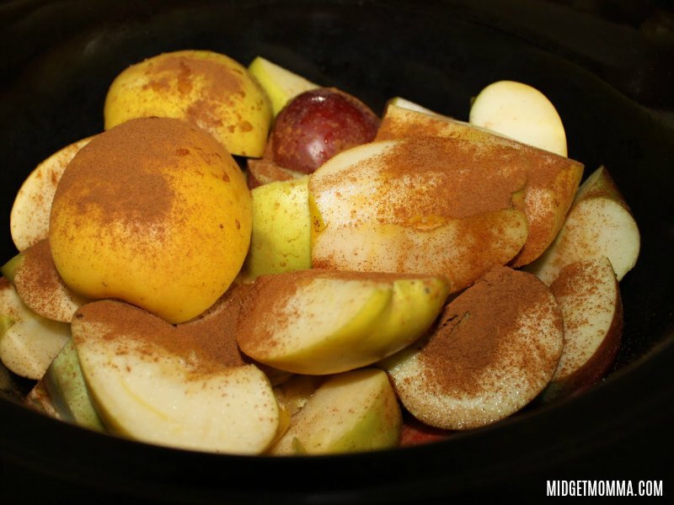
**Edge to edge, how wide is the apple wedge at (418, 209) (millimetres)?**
43 millimetres

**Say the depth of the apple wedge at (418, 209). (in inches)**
12.8 inches

